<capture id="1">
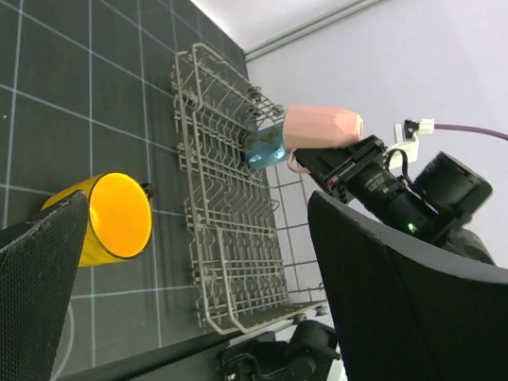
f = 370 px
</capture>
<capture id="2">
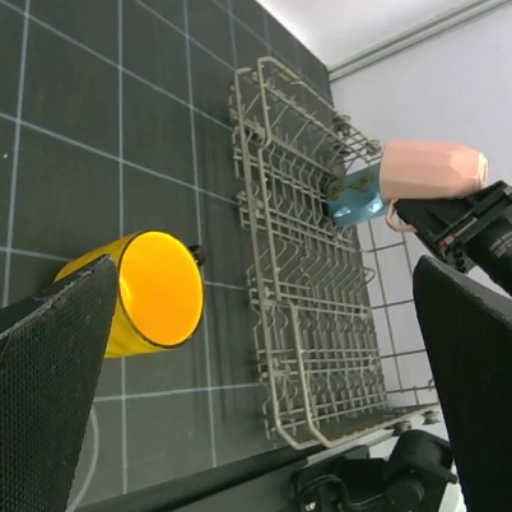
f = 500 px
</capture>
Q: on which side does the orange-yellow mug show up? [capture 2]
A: Left.
